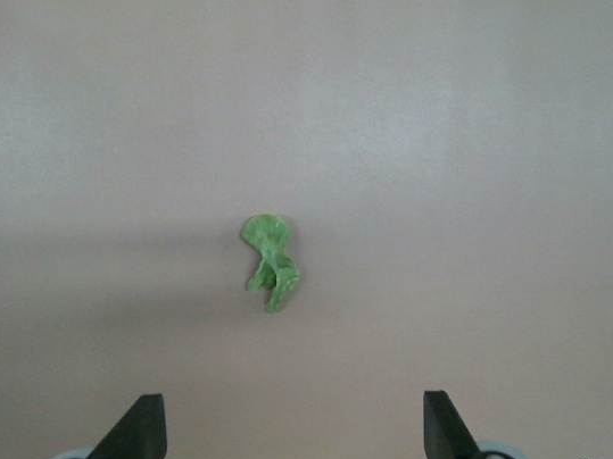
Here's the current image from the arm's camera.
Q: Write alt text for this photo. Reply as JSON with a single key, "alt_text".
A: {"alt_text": "A small green leafy-looking piece lies on a plain greyish surface, with the tips of two dark gripper fingers at the bottom edge."}
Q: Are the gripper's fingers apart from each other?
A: Yes, there is a wide gap between them.
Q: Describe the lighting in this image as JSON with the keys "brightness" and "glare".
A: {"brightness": "moderate and slightly dim", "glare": "a soft, pale sheen on the upper right part of the surface"}
Q: what depth is the surface at (387, 341) at
Tell me briefly.
A: Roughly 0.621 metres from the viewpoint.
Q: Please compute the straight-line distance between the surface at (508, 77) and the lettuce at (282, 272). Tell me briefly.
A: Straight line: 0.395 metres.
Q: Camera distance of the lettuce at (282, 272)? Tell me briefly.
A: Close to 0.595 metres.
